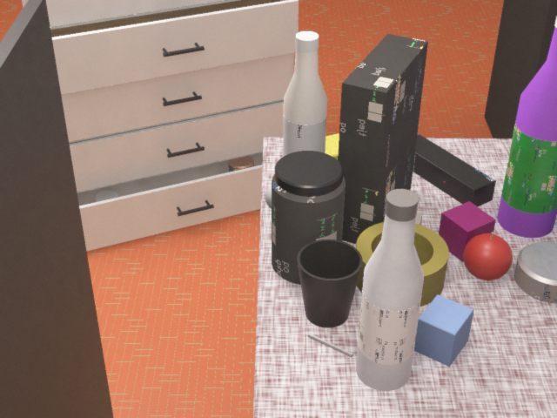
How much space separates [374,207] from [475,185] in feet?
0.61

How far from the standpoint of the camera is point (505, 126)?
8.608 feet

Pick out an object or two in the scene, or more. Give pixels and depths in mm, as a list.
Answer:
- box (452, 173): 1180 mm
- cup (328, 293): 932 mm

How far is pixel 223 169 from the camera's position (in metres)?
2.49

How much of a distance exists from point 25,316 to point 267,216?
1.159 feet

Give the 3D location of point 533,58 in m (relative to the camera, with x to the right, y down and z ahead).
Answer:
(0.714, -0.420, 2.332)

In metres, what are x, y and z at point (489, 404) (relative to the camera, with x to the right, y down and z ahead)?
(0.223, 0.206, 0.880)

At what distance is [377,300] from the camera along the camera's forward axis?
32.59 inches

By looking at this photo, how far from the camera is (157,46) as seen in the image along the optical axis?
80.10 inches

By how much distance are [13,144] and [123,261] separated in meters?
1.20

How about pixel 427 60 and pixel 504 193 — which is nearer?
pixel 504 193

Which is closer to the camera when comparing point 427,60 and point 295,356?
point 295,356

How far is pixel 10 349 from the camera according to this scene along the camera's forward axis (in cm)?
105.9

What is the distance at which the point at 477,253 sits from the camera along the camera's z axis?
101.6 centimetres

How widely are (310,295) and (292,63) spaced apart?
1423 mm

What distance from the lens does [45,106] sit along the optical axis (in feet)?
3.98

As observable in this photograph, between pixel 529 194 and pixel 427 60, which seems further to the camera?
pixel 427 60

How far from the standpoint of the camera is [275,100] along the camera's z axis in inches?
90.97
